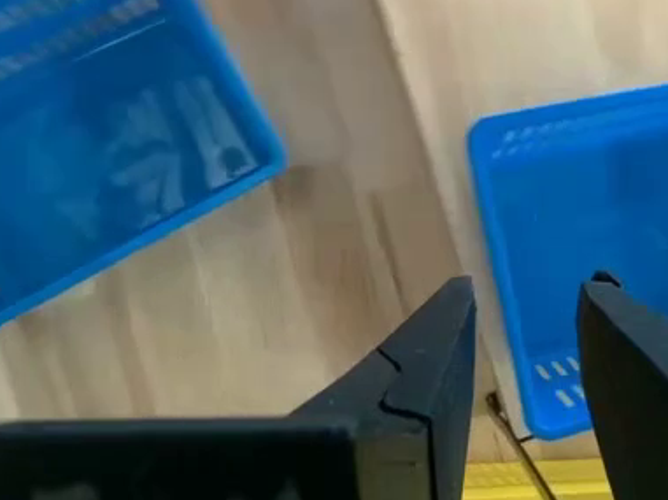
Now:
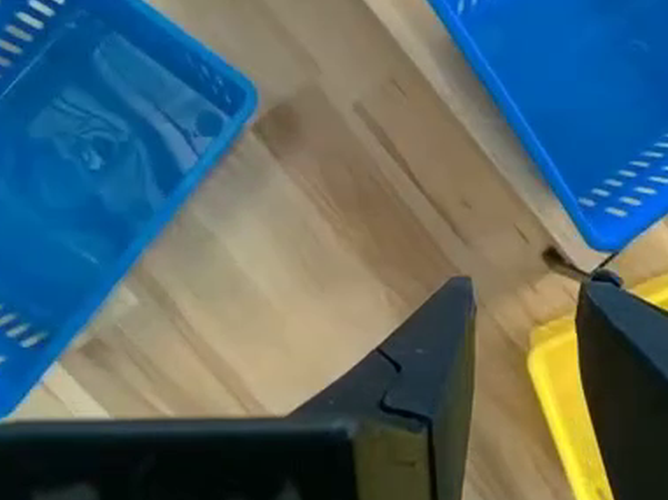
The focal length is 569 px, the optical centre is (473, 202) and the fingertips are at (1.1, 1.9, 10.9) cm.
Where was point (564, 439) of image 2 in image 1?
out of view
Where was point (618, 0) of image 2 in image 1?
[637, 195]
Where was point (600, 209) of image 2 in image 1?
[551, 387]
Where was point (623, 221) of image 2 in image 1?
[565, 413]
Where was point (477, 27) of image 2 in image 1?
[504, 172]
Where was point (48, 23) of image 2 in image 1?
[133, 21]
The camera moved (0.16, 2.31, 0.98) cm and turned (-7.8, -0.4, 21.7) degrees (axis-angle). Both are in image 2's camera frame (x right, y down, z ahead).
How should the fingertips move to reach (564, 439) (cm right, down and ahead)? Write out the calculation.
Match in image 1: out of view, so can't triangulate
Depth ≈ 24.9 cm
Right of the camera = (x - centre x) * depth / focal length = (564 - 473) * 24.9 / 569 = 4.0 cm
Down from the camera = (y - centre y) * depth / focal length = (439 - 202) * 24.9 / 569 = 10.4 cm
From the fingertips = (right, down, depth) - fingertips = (4.0, 10.4, 24.9) - (1.1, 1.9, 10.9) = (2.9, 8.5, 14.0) cm
Between the fingers? no
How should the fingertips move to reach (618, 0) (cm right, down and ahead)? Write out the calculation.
Match in image 1: (637, 195)
Lens distortion: small
Without the rotation = (637, 195) rotated by (7.8, 0.4, -21.7) degrees = (615, 56)
Parallax in y = 56 - 0 = 56 px
Pixels from centre = 56 - 202 = -146 px
Depth = (focal length * move down - pixels from centre * move ahead) / parallax = (569 * 2.31 - (-146) * 0.98) / 56 = (1314.39 - (-143.08)) / 56 = 1457.47 / 56 = 26.0 cm
Right of the camera = (x - centre x) * depth / focal length = (618 - 473) * 26.0 / 569 = 6.6 cm
Down from the camera = (y - centre y) * depth / focal length = (0 - 202) * 26.0 / 569 = -9.2 cm
From the fingertips = (right, down, depth) - fingertips = (6.6, -9.2, 26.0) - (1.1, 1.9, 10.9) = (5.5, -11.1, 15.1) cm
Between the fingers? no
